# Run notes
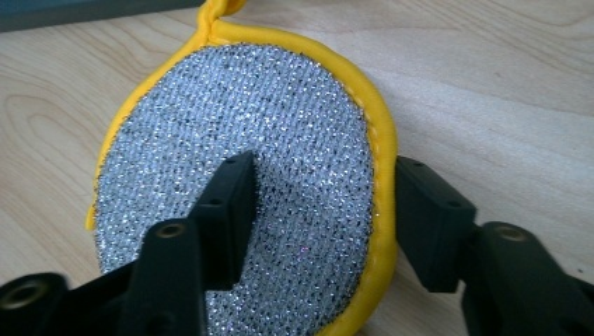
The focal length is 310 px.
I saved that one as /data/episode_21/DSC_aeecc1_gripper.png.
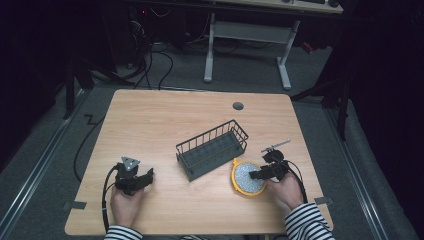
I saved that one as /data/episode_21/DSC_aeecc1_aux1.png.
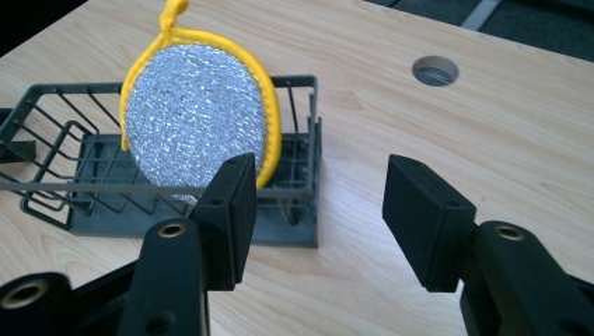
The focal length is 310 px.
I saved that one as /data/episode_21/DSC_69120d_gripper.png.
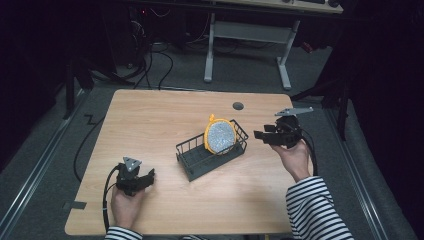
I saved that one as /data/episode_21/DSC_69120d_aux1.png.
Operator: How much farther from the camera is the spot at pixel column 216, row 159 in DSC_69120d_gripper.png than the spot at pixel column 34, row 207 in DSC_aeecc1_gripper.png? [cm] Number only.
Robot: 5.0
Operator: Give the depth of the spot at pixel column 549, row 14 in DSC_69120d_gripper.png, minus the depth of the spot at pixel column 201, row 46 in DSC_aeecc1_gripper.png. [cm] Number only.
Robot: 114.9
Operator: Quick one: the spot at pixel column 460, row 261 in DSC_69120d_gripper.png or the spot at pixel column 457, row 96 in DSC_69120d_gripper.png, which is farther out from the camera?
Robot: spot at pixel column 457, row 96 in DSC_69120d_gripper.png
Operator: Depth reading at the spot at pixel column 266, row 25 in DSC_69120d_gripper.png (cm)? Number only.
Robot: 41.5
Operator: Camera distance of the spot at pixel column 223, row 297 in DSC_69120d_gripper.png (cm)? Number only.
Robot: 24.2
